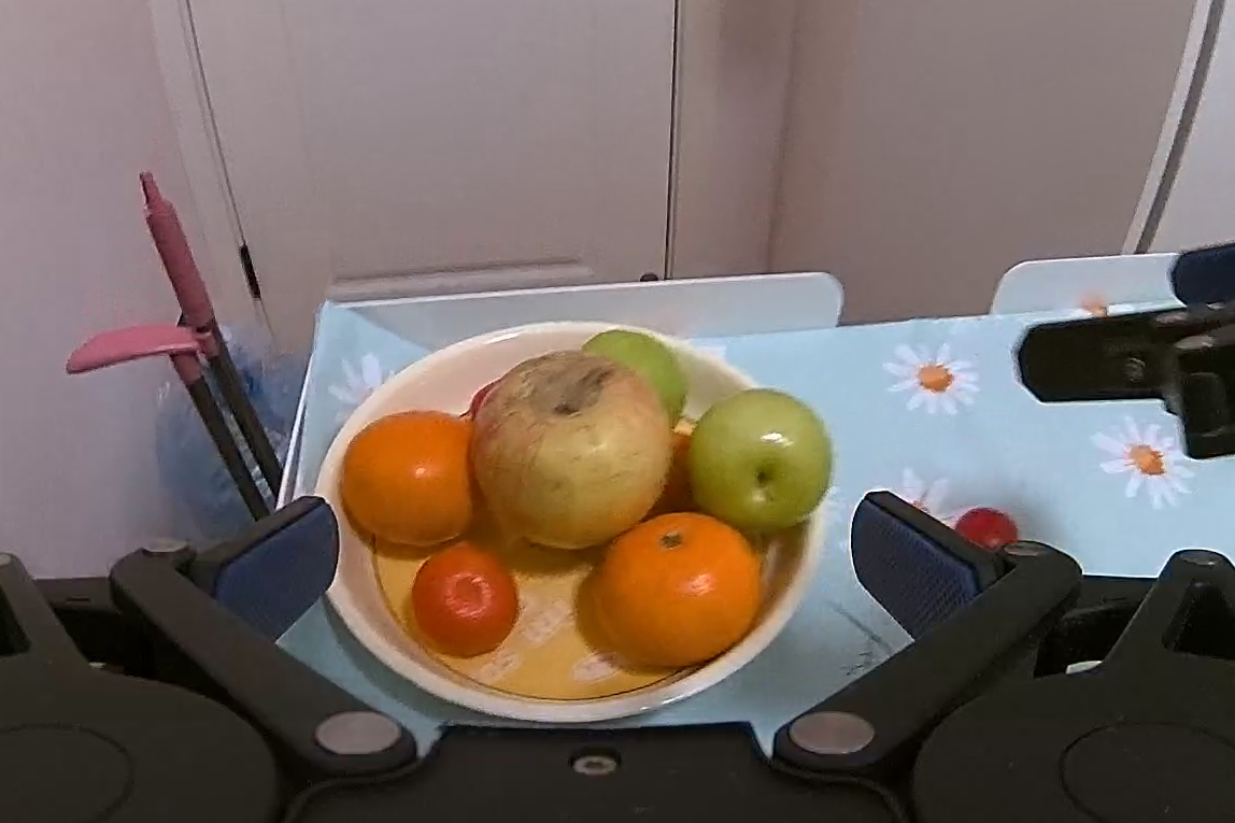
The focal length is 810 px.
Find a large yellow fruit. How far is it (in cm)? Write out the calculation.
Pixel: (572, 437)
Edge pixels: (471, 450), (671, 450)
Span in the image = 671 - 471 = 200 px
True span ~ 6.9 cm
Distance from the camera = focal length * true span / span in the image = 810 * 6.9 / 200 = 27.9 cm
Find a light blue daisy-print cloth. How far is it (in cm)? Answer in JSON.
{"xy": [925, 408], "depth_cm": 38.3}
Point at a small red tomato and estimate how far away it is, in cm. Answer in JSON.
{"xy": [465, 607], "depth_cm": 26.2}
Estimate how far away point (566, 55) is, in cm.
119.1
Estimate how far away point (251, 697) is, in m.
0.064
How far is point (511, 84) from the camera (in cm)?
121.3
